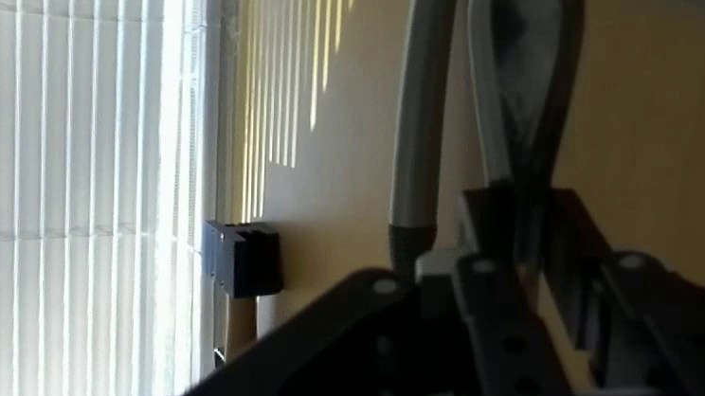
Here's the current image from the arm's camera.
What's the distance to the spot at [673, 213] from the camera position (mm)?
~226 mm
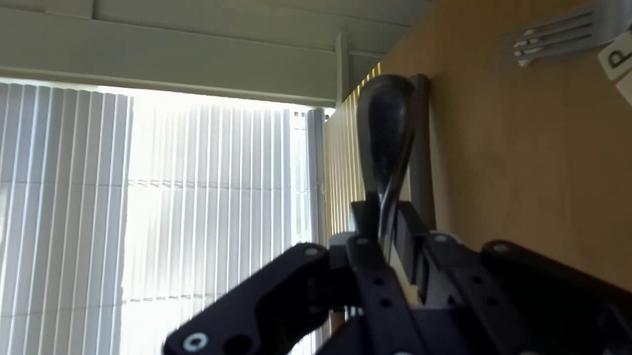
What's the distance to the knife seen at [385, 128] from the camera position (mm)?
~152 mm
